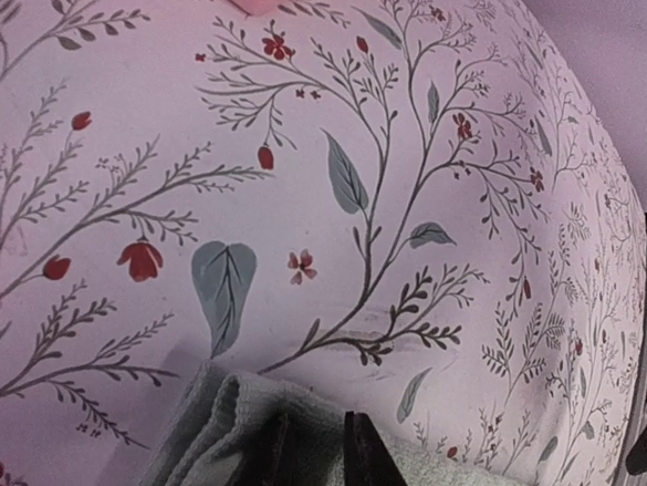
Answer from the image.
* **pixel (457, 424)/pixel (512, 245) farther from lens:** pixel (512, 245)
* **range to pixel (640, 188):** 41.2 centimeters
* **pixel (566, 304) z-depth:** 20.5 centimeters
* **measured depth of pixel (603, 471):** 20.9 centimeters
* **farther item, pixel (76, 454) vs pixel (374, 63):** pixel (374, 63)
